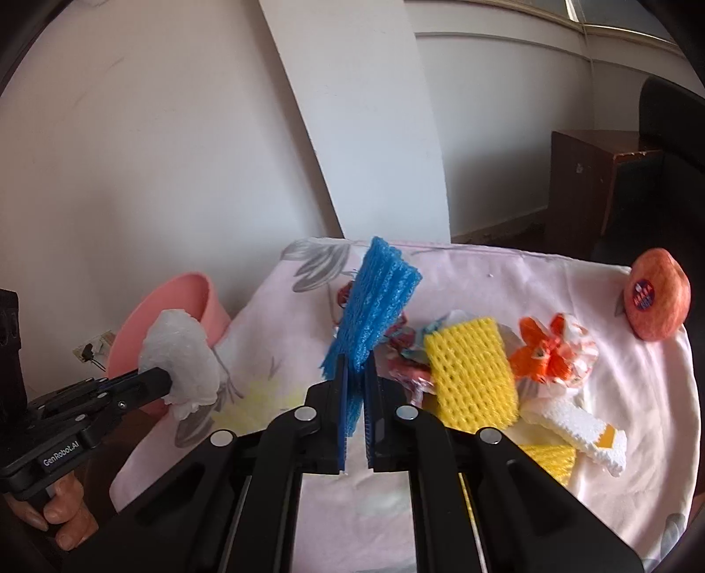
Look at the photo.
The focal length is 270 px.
The range from the camera to the point at <316, 323> is 26.9 cm.
The range from the camera to the point at <170, 142> is 47.0 cm.
The range from the camera to the point at <220, 200> is 60.6 cm.
The range from the camera to the point at <458, 111> is 67.5 cm.
The range from the camera to the point at <199, 91> is 41.6 cm.
The range from the camera to the point at <159, 173> is 50.6 cm.
